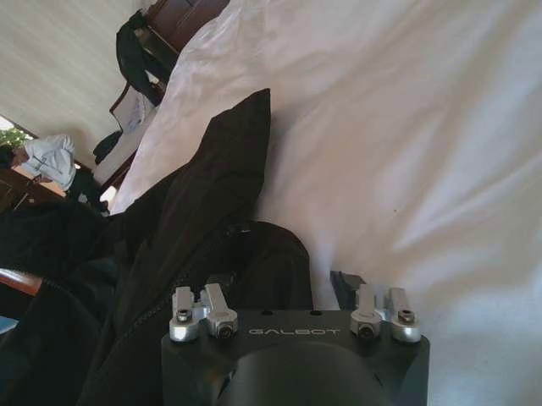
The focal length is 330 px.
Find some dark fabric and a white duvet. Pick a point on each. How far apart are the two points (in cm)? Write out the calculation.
Dark fabric: pixel (106, 145), depth ≈ 375.9 cm
White duvet: pixel (403, 173), depth ≈ 21.7 cm
Gap across the image ≈ 203.0 cm
Depth gap = 375.9 − 21.7 = 354.2 cm
Straight-line distance = √(gap across the image² + depth gap²) = √(203.0² + 354.2²) = 408.2 cm
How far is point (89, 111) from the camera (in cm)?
372.3
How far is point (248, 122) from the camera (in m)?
0.350
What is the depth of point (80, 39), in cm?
321.8
